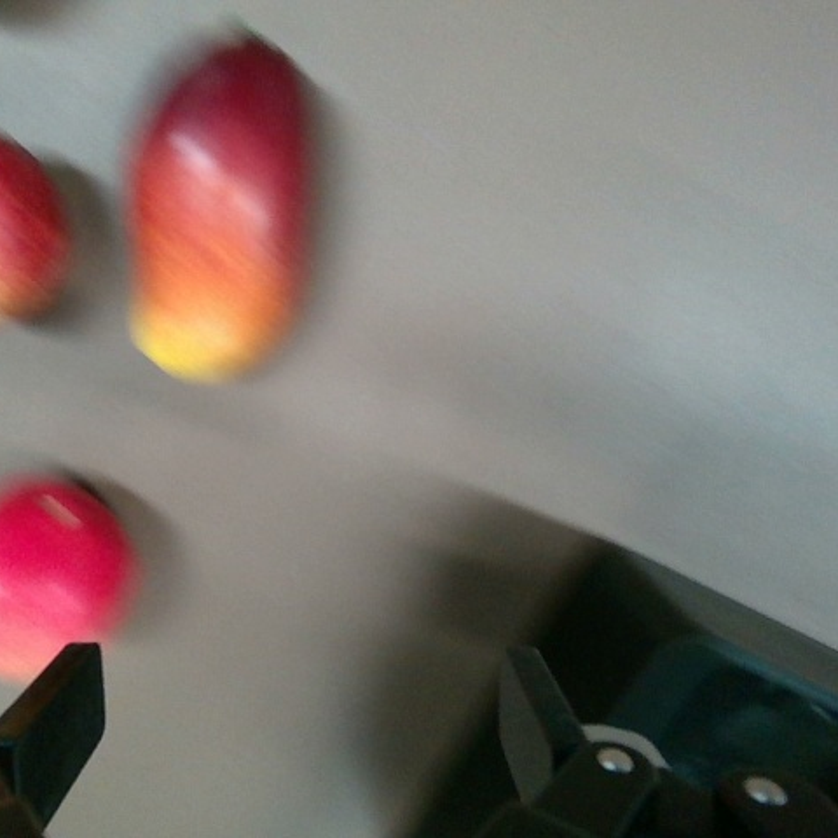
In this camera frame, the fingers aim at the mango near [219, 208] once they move up.
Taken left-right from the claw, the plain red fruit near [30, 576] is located 10.8 cm to the left.
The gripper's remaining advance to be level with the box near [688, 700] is 15.3 cm.
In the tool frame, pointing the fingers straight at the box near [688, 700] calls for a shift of 17.6 cm to the right and 8.4 cm down.
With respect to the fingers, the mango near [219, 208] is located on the left.
